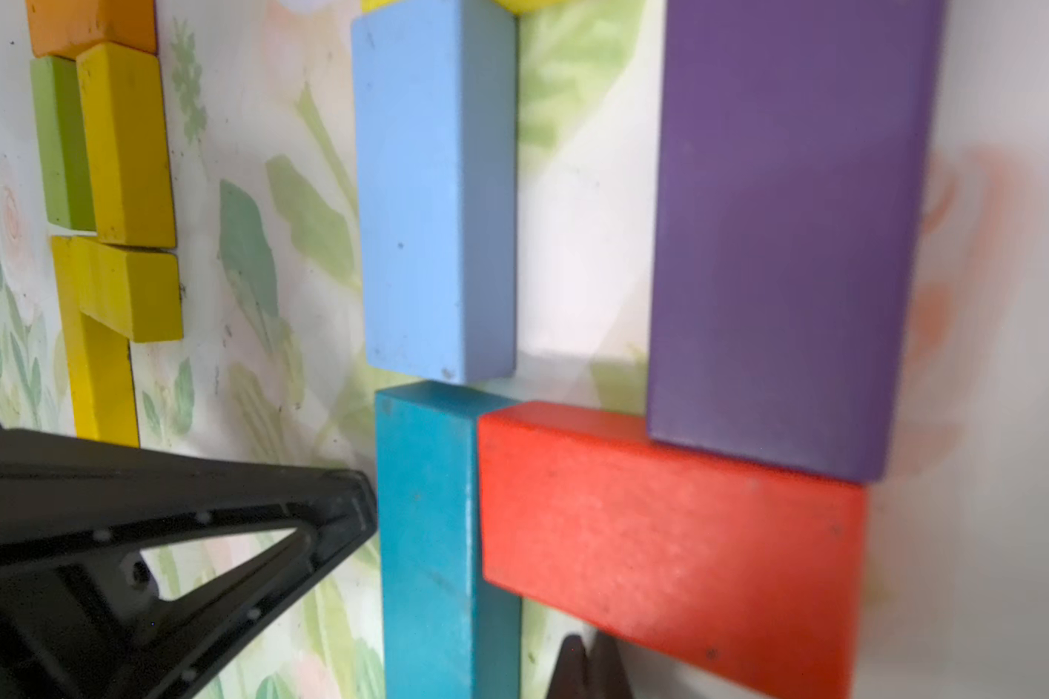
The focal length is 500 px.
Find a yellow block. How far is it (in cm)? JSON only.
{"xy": [121, 95], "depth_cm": 16.4}
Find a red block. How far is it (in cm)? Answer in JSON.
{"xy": [695, 552], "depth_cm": 7.0}
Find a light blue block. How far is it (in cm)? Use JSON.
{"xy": [433, 45], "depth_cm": 8.4}
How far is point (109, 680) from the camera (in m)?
0.109
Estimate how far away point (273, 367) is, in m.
0.158
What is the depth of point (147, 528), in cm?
10.4
